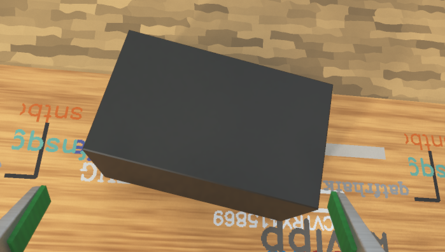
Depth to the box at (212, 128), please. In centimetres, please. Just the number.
22.6
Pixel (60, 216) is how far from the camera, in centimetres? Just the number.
27.2
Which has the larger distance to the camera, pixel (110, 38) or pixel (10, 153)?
pixel (110, 38)
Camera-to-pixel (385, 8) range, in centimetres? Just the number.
38.9
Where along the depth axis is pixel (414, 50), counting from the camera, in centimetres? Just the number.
37.4
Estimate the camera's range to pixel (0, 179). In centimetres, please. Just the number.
27.5
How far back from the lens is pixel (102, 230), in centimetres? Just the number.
27.3
